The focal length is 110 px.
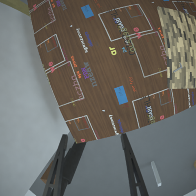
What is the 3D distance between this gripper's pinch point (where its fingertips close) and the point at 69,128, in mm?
271

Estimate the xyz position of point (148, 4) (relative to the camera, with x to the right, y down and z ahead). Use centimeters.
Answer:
(16.9, -30.4, 22.3)

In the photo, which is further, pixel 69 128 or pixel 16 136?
pixel 69 128

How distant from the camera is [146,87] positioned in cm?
29.2

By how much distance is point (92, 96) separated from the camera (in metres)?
0.320

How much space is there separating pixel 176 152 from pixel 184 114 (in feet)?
2.426

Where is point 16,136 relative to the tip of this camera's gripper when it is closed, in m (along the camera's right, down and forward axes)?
(-0.232, 0.072, 0.119)

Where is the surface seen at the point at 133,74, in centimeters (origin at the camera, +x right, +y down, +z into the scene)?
(10.3, -6.6, 29.0)

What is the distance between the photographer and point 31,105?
13.18 inches

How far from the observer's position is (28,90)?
34.2cm

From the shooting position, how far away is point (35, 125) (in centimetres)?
32.6

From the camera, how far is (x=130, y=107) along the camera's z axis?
1.027ft

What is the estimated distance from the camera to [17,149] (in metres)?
0.218

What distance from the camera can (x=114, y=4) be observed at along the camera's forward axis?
24.0 cm

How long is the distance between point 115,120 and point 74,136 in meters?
0.159

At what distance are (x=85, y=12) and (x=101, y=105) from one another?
30.4cm

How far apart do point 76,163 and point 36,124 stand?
37.9 cm

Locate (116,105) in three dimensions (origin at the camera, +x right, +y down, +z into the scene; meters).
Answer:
(0.056, 0.021, 0.317)

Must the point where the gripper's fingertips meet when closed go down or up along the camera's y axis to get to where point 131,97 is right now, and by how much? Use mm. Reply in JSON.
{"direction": "up", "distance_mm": 44}

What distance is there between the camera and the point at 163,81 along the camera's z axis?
0.921 ft

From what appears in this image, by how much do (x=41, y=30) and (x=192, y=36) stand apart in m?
0.532

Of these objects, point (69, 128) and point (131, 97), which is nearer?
point (131, 97)

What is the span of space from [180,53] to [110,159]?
5.438 feet
